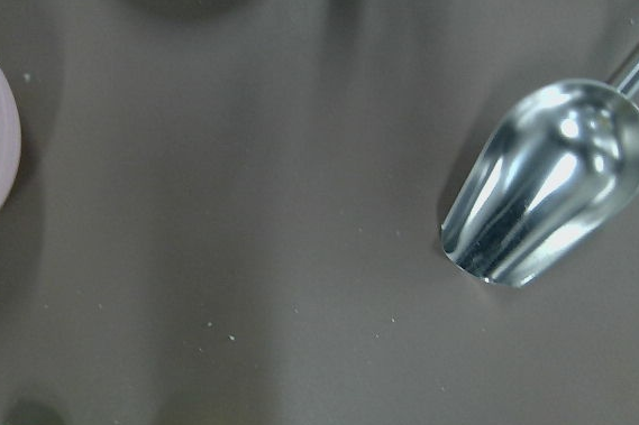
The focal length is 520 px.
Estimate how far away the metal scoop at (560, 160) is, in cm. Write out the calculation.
Real size ≈ 9.8 cm
Opposite edges: (516, 105), (607, 219)
Size in pixels = √((607 − 516)² + (219 − 105)²) = 146 px
Distance from the camera = focal length × real size ÷ size in pixels = 520 × 9.8 ÷ 146 = 34.9 cm
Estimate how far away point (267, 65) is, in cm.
37.9
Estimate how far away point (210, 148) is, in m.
0.382
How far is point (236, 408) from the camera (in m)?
0.385
